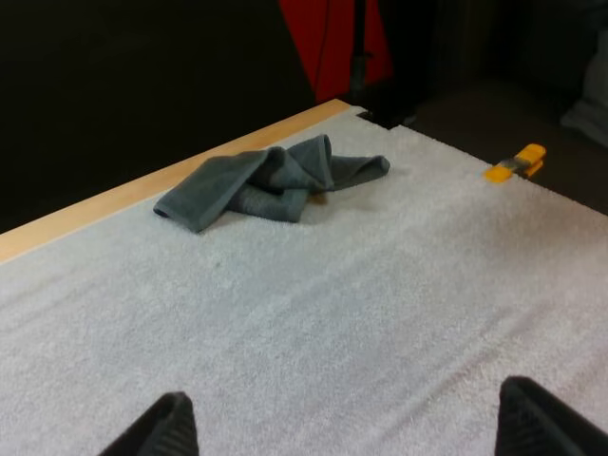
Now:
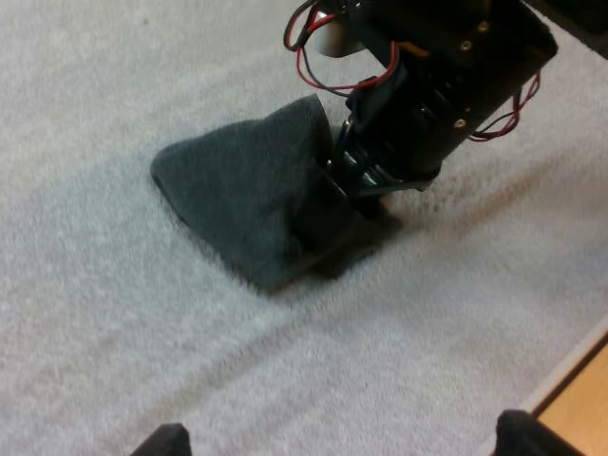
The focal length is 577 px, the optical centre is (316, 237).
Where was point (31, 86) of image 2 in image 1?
[123, 338]
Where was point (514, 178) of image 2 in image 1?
[582, 366]
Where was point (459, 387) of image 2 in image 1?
out of view
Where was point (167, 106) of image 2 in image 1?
[240, 339]
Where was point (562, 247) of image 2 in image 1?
out of view
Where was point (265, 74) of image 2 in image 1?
[325, 296]
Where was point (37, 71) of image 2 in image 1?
[128, 323]
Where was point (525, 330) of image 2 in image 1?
out of view
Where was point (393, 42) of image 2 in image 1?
moved
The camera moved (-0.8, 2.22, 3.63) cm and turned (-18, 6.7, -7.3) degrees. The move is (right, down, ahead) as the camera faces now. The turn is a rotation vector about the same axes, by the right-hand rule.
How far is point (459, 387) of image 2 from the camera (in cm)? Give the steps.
In image 1: out of view, so can't triangulate
Depth by eye ≈ 38.5 cm
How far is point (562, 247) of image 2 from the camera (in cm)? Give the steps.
In image 1: out of view, so can't triangulate
Depth by eye ≈ 46.3 cm
